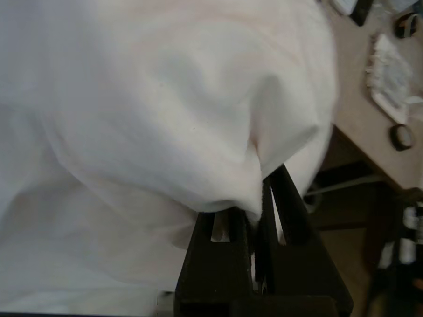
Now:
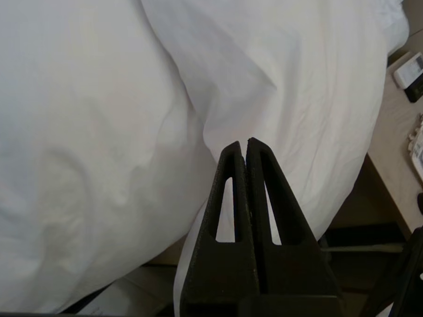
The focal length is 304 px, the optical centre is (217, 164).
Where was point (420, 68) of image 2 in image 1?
out of view
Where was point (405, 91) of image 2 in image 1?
[350, 16]
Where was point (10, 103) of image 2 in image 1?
out of view
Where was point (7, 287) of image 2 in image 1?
out of view
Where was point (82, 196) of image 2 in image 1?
out of view
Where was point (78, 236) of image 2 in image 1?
out of view
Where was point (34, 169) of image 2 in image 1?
out of view
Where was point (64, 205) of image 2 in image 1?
out of view
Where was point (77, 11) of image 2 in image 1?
out of view
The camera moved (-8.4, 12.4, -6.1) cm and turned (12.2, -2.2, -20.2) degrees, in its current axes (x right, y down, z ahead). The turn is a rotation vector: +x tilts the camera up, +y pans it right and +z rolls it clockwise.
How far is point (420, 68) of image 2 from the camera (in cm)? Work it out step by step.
Match in image 1: out of view, so can't triangulate
Depth by eye ≈ 82.6 cm
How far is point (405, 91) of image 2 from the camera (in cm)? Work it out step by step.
Match in image 1: (350, 16)
Lens distortion: small
Corrected for the turn = (350, 16) rotated by (-12.2, 2.2, 20.2) degrees = (386, 139)
Shift in y = 139 − 91 = 48 px
Pixels from centre = 139 − 164 = -25 px
Depth = (focal length × move down − pixels from centre × move ahead) / shift = (304 × 12.4 − (-25) × (-6.1)) / 48 = (3769.6 − 152.5) / 48 = 3617.1 / 48 = 75.4 cm
